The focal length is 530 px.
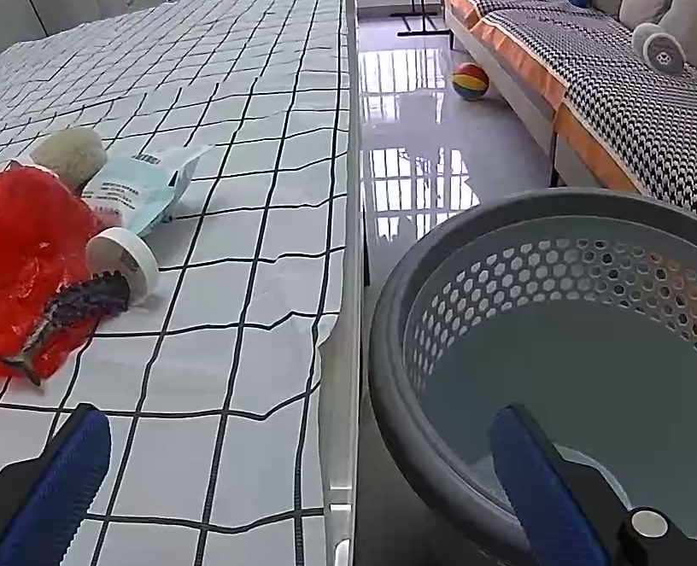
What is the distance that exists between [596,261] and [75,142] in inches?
14.41

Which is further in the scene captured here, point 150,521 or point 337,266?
point 337,266

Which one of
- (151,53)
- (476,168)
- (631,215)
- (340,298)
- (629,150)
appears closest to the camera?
(340,298)

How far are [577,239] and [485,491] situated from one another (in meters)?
0.23

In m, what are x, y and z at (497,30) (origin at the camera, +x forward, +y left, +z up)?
(1.651, -0.541, 0.884)

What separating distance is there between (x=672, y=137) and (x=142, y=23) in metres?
1.08

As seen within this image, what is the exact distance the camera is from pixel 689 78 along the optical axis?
1.23 metres

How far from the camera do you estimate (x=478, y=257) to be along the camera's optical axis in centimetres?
34.4

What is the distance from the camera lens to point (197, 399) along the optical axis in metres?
0.20

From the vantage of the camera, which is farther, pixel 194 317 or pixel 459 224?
pixel 459 224

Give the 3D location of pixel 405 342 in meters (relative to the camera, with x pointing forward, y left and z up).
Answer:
(0.273, -0.030, -0.031)

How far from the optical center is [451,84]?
2376 millimetres

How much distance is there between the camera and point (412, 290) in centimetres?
29.3

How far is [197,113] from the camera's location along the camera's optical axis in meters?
0.43

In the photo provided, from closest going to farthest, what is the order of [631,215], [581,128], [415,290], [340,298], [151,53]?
[340,298], [415,290], [631,215], [151,53], [581,128]

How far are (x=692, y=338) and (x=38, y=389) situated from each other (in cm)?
41.0

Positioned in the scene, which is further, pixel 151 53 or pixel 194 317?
pixel 151 53

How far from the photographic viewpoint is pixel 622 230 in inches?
13.19

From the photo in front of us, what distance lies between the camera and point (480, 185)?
1.69m

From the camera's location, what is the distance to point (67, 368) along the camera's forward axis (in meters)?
0.22

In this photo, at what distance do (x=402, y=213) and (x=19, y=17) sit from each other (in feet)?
6.37

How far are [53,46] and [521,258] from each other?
96.7 centimetres

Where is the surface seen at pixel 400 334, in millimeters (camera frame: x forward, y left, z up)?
(260, -26, -25)
